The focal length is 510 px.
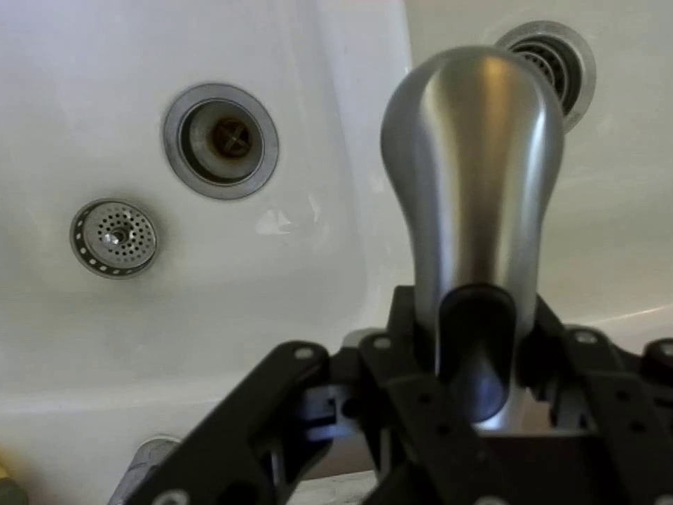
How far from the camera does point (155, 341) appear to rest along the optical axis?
45.3 cm

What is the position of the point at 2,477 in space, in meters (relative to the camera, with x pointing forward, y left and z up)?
(0.391, 0.243, -0.165)

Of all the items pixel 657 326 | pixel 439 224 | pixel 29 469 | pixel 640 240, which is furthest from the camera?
pixel 640 240

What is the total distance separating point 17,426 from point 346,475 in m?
0.245

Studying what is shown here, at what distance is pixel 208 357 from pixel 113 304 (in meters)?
0.176

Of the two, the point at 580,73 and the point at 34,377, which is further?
the point at 580,73

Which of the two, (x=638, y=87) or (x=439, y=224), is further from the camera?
(x=638, y=87)

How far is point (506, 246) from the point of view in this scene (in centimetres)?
12.9

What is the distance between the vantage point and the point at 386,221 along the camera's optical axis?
36.7cm

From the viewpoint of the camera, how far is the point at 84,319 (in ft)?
1.671

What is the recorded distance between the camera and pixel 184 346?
44.1 centimetres

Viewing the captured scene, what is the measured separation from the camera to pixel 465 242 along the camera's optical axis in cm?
12.9

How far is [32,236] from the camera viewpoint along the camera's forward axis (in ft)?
1.785

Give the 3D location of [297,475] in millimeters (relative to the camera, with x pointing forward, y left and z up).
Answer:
(117, 9, -50)

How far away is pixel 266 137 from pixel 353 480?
0.323m

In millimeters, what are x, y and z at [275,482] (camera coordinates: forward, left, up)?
(102, 12, -45)

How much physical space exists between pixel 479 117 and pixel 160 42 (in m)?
0.446

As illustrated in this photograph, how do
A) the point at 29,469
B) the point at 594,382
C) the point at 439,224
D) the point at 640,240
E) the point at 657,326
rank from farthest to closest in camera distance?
1. the point at 640,240
2. the point at 29,469
3. the point at 657,326
4. the point at 439,224
5. the point at 594,382

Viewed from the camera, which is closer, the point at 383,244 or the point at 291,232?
the point at 383,244

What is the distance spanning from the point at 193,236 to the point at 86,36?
0.207 metres

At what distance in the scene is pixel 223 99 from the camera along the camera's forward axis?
505 mm

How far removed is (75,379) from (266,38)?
1.096 ft

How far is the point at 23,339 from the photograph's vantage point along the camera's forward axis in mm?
473
